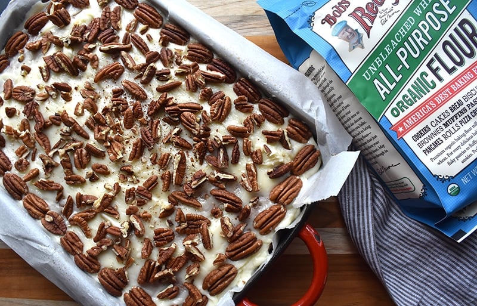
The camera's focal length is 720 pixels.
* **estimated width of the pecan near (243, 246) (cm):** 1.9
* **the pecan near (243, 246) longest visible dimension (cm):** 3.1
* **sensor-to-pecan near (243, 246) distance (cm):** 62.0
